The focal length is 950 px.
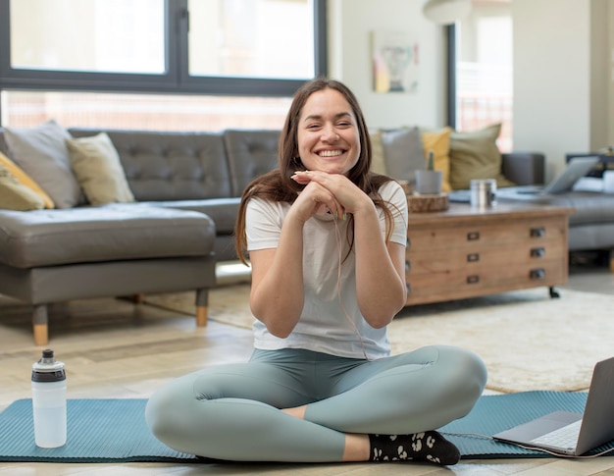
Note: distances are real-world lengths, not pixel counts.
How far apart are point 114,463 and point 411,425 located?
0.69 metres

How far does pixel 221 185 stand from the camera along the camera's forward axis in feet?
18.1

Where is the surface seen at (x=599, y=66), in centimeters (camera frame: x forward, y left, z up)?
(671, -207, 122)

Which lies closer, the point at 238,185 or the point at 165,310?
the point at 165,310

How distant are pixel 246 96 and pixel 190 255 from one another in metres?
2.82

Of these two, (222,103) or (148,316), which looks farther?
(222,103)

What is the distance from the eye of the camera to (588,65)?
6.63 meters

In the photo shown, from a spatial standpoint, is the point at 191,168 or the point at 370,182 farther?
the point at 191,168

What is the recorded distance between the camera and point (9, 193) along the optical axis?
419 centimetres

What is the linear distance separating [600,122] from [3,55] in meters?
4.06

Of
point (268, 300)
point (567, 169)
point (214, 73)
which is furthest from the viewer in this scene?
point (214, 73)

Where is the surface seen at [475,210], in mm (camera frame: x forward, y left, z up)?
(4488, -796, 130)

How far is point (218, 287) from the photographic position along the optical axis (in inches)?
204

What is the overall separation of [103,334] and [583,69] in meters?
4.23

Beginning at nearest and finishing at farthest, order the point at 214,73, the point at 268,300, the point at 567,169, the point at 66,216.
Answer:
the point at 268,300 → the point at 66,216 → the point at 567,169 → the point at 214,73

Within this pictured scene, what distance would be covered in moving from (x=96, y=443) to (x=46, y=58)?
397cm

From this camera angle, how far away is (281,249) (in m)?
2.07

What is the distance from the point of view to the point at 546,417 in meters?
2.49

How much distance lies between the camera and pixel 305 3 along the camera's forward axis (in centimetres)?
689

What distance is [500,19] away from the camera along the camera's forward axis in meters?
7.53

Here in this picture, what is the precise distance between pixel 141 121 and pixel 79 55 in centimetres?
63

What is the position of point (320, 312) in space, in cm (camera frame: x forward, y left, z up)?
(221, -3, -17)

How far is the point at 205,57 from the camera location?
641cm
